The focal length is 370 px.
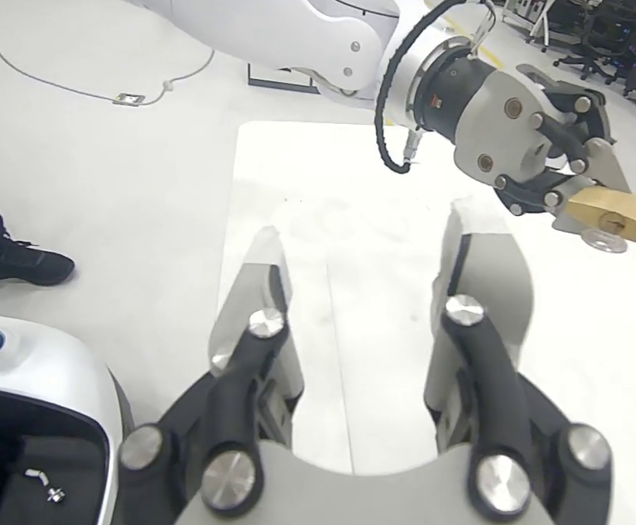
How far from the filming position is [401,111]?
25.9 centimetres

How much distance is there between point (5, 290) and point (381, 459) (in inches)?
51.29

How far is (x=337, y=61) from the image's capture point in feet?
0.852

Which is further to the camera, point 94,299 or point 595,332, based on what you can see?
point 94,299

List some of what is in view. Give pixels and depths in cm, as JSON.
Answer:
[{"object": "padlock", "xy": [627, 214], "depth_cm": 16.9}]

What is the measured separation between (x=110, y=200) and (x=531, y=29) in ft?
15.513

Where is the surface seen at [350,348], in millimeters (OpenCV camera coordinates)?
(30, 75, 333)

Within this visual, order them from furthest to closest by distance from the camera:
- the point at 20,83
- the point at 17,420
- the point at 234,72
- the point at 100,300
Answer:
the point at 234,72 > the point at 20,83 > the point at 100,300 > the point at 17,420

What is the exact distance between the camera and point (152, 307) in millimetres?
1178

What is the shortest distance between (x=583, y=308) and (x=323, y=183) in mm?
337

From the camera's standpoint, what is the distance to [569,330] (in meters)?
0.355

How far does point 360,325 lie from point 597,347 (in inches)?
9.31

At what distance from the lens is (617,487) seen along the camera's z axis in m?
0.261

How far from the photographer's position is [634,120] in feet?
9.099

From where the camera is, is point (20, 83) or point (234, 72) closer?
point (20, 83)

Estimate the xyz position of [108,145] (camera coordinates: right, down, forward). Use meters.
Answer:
(-0.940, -0.530, 1.685)

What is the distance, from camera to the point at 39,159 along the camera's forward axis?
156.4 centimetres

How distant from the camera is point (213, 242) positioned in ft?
4.553
